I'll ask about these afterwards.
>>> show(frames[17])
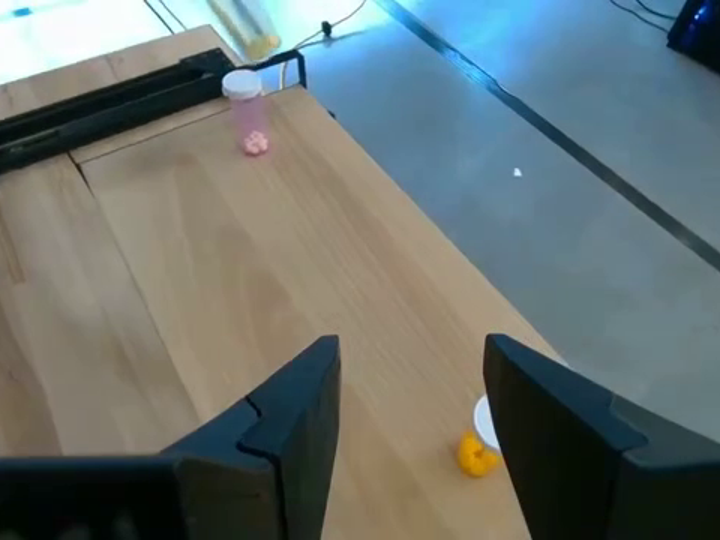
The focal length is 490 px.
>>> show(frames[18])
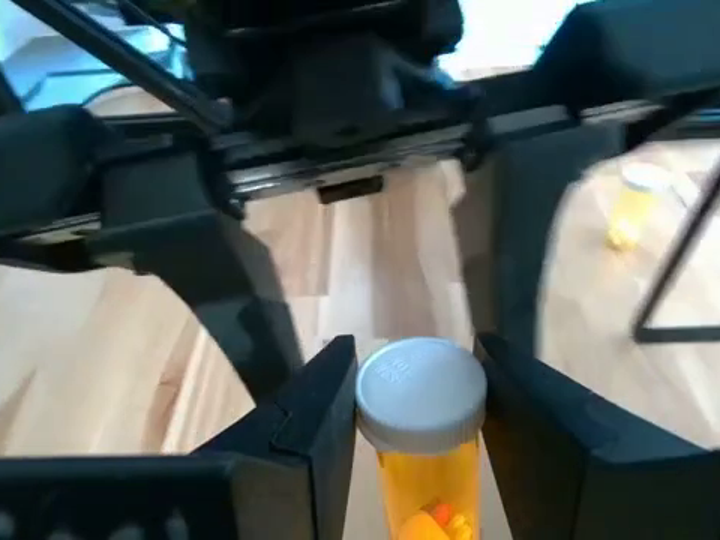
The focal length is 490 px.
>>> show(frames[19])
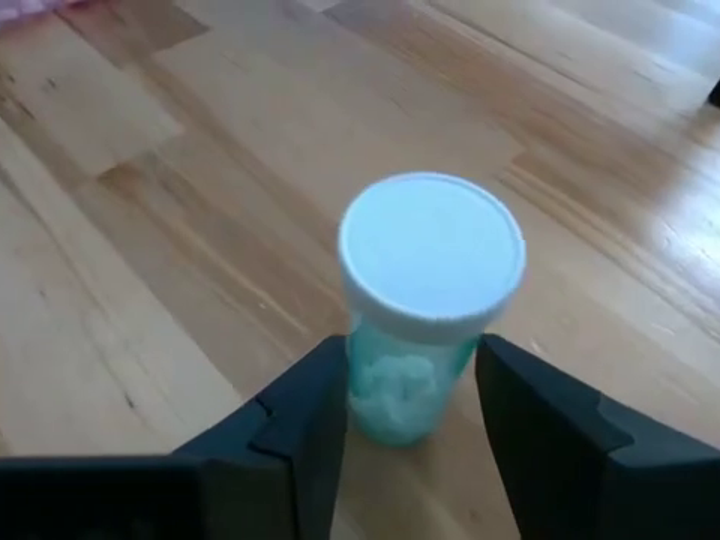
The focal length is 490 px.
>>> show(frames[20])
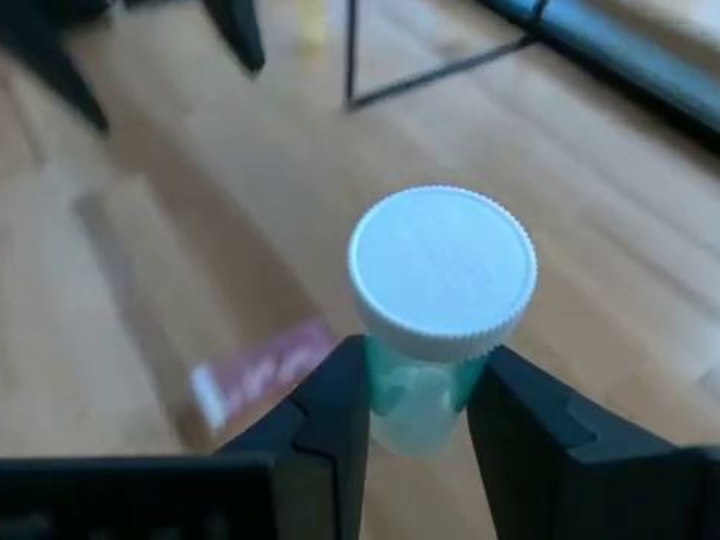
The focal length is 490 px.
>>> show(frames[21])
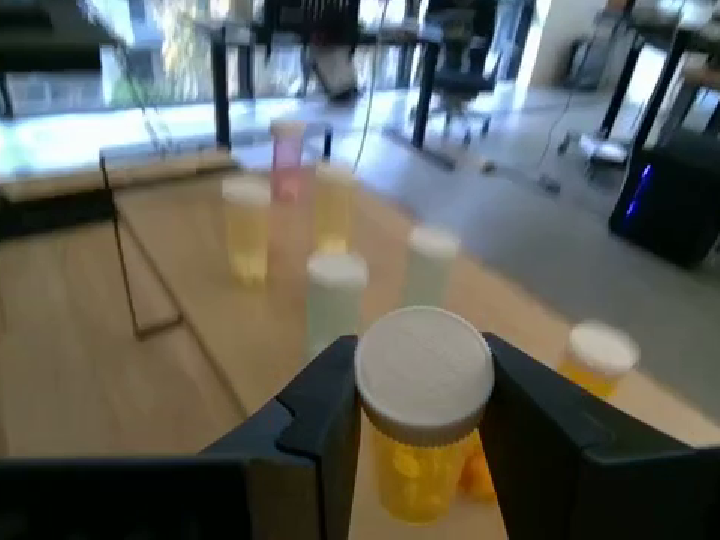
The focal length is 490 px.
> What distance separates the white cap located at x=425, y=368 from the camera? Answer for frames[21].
about 88 mm
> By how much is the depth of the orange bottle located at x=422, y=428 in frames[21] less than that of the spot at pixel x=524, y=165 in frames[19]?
84 mm
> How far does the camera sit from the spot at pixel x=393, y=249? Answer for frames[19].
about 74 mm
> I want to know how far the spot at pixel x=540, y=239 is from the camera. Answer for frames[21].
about 2449 mm
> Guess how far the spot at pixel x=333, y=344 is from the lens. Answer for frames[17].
about 100 mm
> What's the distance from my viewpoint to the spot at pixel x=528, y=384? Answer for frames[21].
about 77 mm
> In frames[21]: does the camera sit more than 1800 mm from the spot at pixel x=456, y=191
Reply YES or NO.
YES
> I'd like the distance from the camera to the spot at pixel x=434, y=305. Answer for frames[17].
about 310 mm
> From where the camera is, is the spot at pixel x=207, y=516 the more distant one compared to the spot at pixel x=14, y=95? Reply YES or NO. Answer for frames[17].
NO
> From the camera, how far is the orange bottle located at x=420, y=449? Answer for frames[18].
about 87 mm
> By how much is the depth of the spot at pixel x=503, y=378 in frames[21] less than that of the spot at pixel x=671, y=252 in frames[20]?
211 mm
